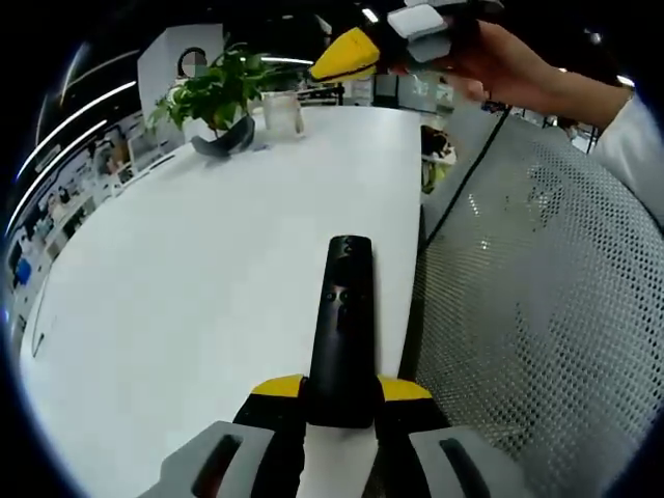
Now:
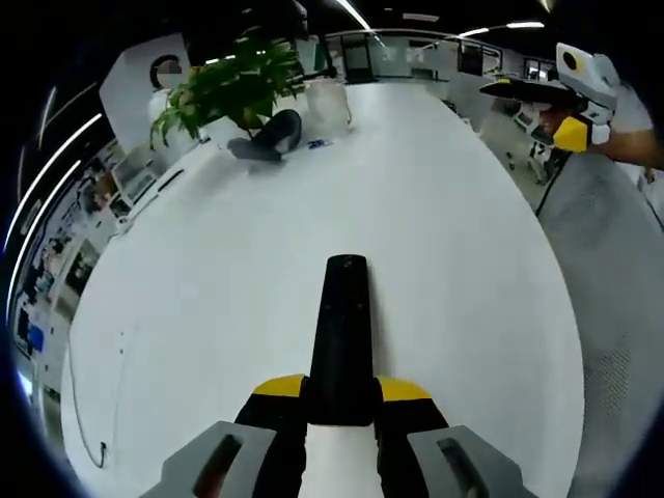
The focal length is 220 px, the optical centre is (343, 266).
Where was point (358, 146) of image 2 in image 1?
[287, 151]
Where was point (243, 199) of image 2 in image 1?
[187, 183]
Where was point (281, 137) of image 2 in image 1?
[237, 140]
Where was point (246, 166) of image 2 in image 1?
[205, 161]
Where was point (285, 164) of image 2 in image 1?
[229, 161]
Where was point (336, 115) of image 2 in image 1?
[285, 125]
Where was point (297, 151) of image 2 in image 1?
[243, 153]
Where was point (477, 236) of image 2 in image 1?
[313, 219]
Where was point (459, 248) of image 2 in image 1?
[282, 226]
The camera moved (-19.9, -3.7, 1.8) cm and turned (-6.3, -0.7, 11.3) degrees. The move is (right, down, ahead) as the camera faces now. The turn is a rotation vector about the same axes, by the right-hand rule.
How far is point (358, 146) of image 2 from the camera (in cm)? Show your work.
Same point in image 1: (287, 151)
Lens distortion: too large to triangulate
Estimated depth ≈ 38.2 cm
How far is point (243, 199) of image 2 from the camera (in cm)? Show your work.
Same point in image 1: (187, 183)
Lens distortion: too large to triangulate
Estimated depth ≈ 33.3 cm
